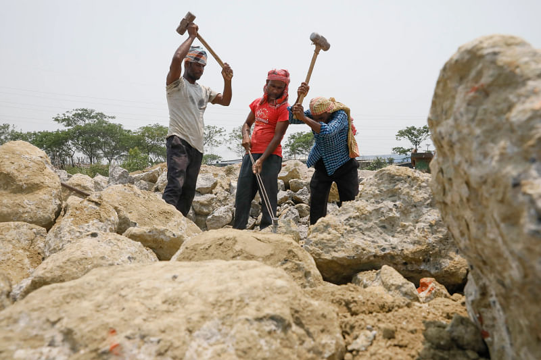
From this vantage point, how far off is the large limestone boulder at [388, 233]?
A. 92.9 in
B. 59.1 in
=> A
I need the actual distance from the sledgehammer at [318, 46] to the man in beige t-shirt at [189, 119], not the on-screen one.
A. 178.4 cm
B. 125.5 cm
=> B
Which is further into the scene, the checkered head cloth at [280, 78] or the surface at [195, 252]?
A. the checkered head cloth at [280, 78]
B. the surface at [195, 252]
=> A
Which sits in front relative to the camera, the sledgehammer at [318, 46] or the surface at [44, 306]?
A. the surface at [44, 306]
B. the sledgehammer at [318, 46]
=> A
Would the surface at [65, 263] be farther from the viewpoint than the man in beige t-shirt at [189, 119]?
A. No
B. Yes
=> A
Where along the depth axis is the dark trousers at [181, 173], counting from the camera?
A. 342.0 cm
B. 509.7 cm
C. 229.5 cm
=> A
